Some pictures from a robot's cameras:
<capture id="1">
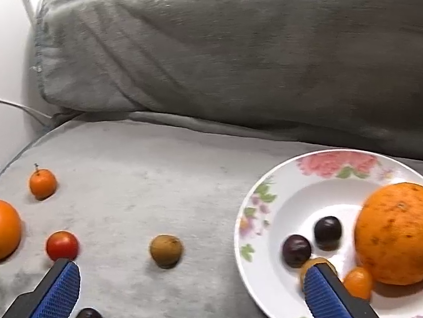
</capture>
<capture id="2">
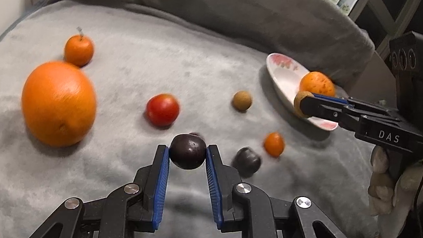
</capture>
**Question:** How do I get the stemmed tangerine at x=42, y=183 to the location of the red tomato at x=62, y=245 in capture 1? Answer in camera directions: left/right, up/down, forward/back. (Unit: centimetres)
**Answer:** 6.4 right, 5.7 down and 8.4 back

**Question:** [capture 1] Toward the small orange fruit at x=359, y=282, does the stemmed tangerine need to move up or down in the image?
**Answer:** down

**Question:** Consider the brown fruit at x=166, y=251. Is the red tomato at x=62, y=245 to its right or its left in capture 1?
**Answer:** left

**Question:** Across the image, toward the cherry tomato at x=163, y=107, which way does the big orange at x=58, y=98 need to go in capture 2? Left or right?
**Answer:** right

